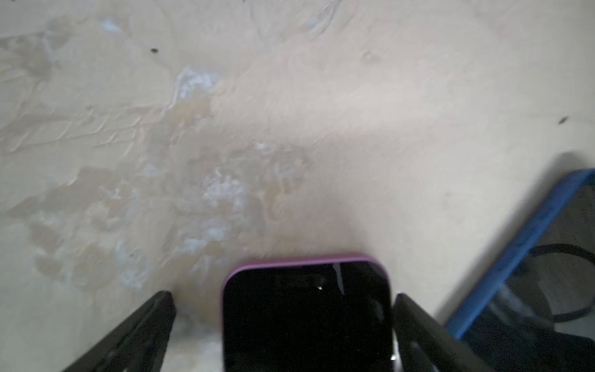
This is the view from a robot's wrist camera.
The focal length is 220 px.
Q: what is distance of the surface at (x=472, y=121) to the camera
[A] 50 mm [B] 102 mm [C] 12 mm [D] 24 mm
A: B
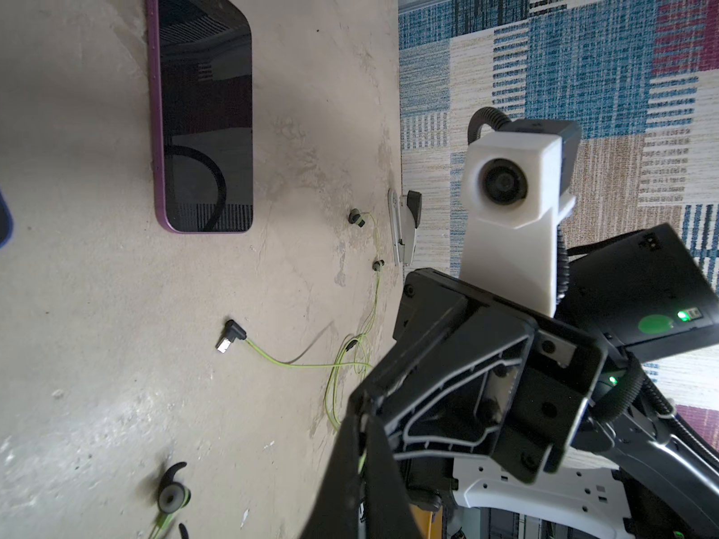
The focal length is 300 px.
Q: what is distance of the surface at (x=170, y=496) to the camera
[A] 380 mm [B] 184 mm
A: B
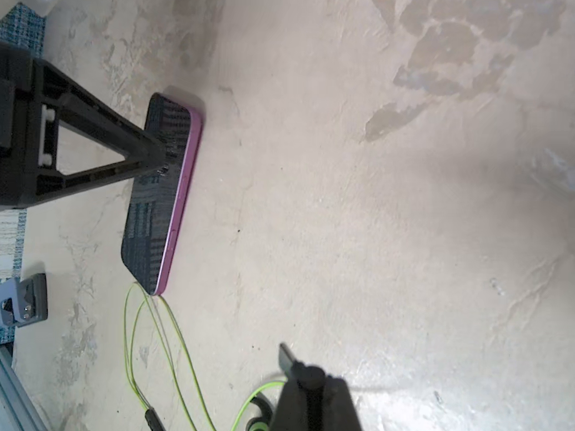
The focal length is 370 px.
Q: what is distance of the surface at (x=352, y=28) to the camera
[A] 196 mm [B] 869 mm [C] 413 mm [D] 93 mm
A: A
